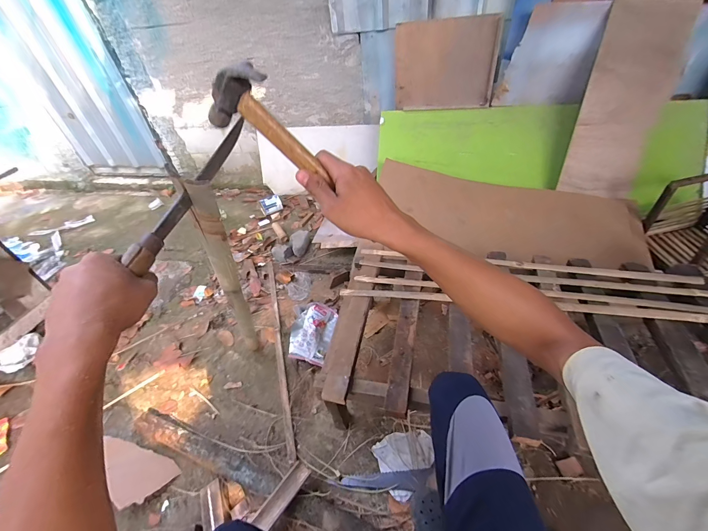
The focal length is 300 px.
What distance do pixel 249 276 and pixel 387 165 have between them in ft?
3.108

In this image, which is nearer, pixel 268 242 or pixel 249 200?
pixel 268 242

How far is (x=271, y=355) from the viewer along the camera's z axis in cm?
127.4

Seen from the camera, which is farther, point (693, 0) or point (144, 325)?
point (144, 325)

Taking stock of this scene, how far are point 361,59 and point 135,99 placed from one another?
1.631 metres

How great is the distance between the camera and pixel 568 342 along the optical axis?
331 mm

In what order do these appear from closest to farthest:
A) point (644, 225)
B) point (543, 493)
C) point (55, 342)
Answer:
point (55, 342) → point (543, 493) → point (644, 225)

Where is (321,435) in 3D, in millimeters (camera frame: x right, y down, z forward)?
(-112, 582, 1032)

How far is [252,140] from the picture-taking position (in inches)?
85.84

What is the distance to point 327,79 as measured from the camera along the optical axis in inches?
69.57

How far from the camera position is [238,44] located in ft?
5.637

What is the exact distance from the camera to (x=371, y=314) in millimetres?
1378

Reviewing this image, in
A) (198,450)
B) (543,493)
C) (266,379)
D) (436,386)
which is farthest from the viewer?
(266,379)

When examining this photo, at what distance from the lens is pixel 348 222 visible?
1.075 ft

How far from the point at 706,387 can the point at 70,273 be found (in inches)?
51.69

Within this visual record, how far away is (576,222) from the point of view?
1444mm

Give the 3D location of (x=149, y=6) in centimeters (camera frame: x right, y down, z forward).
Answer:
(-115.3, -146.2, 170.0)

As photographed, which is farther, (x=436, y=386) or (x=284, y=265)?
(x=284, y=265)

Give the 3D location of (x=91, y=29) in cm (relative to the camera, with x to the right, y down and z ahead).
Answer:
(-159.5, -143.5, 183.0)

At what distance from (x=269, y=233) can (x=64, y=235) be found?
1.561 m

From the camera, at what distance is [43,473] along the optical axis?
21.1 centimetres

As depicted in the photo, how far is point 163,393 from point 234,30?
6.166ft

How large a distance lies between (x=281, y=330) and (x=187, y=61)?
1.786m
